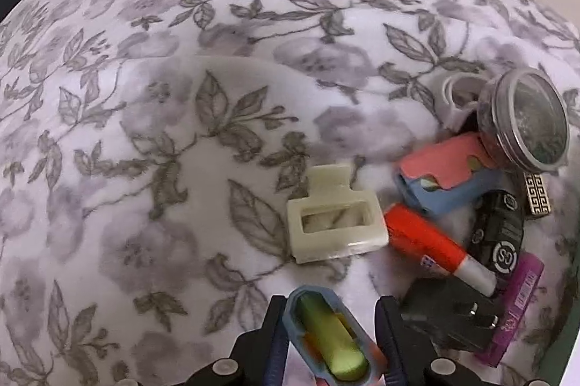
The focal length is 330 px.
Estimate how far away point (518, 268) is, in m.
0.194
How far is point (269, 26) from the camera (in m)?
0.242
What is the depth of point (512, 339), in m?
0.188
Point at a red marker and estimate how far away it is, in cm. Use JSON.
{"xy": [412, 234], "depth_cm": 17.8}
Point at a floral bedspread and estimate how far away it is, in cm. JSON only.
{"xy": [108, 171], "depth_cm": 20.1}
